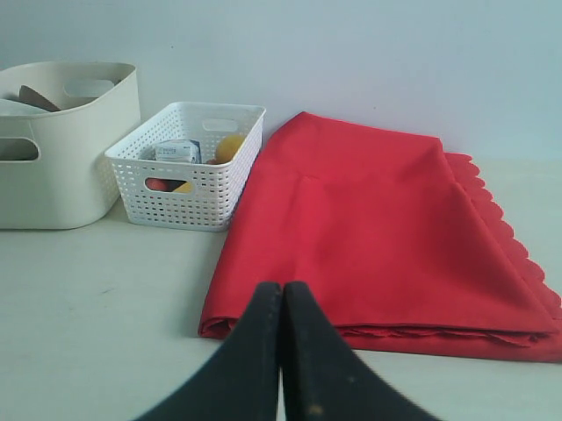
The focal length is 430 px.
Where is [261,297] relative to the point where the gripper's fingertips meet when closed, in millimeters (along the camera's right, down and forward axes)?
(-6, -8, -16)

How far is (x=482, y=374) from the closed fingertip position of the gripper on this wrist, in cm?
28.2

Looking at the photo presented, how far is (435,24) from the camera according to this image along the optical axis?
596 millimetres

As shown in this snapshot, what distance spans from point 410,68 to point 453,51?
60mm

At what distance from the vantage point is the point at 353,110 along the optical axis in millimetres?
664

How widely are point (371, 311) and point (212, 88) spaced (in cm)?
43.4

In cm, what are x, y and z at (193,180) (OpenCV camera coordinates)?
(-9.3, -1.4, 46.8)

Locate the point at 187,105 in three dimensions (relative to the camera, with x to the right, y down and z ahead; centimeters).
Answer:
(-13.7, -13.1, 64.8)

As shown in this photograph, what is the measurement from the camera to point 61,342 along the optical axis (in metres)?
0.352

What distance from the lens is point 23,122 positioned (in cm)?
42.0

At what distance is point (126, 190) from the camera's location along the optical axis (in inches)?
19.47

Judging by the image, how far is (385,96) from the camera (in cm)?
65.0

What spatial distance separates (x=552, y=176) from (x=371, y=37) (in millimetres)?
331

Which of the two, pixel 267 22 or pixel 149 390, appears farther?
pixel 267 22

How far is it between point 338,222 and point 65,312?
0.293m

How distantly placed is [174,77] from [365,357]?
493mm

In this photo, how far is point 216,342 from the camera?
1.161 ft

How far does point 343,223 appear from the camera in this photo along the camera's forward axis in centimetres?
50.5

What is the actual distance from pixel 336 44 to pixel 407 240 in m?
0.307

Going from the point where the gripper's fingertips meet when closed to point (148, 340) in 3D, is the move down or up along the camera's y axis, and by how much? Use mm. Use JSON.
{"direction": "down", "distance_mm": 86}

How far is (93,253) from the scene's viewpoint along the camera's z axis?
460 mm

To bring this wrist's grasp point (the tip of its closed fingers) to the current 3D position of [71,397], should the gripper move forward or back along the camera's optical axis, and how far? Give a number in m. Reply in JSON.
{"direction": "forward", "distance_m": 0.188}

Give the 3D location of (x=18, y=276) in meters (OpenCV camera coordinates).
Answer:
(-0.253, 0.081, 0.424)

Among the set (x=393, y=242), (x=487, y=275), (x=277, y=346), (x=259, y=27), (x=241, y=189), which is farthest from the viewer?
(x=259, y=27)

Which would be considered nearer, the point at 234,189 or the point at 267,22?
the point at 234,189

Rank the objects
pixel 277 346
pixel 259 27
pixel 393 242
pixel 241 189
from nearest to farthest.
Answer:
pixel 277 346, pixel 393 242, pixel 241 189, pixel 259 27

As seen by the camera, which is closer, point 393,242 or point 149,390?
point 149,390
